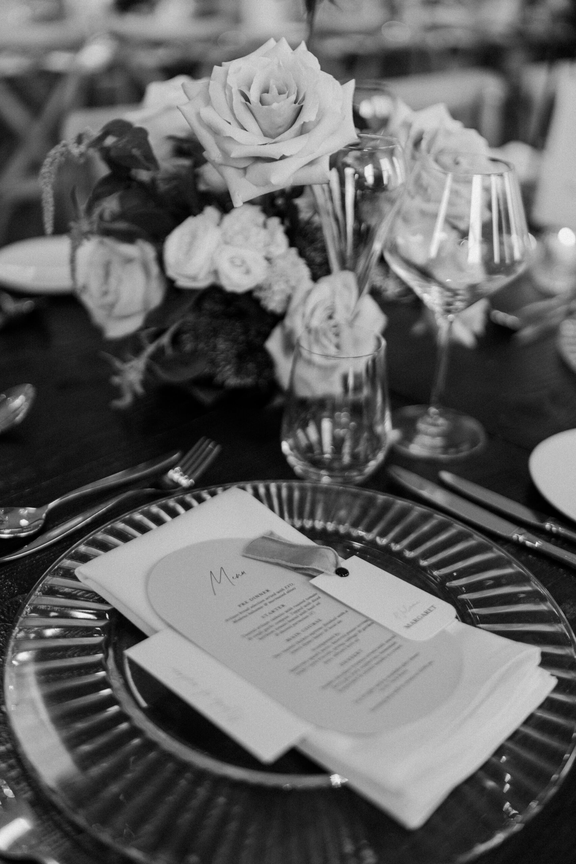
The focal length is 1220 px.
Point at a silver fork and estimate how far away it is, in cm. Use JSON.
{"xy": [191, 465], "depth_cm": 88.1}
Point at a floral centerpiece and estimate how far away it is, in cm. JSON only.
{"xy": [220, 222], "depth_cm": 90.5}
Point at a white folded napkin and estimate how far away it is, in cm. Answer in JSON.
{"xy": [369, 758], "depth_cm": 59.7}
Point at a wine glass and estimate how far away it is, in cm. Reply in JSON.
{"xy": [454, 270], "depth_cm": 88.8}
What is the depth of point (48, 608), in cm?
68.9
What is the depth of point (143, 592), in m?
0.693
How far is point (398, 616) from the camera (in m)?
0.682
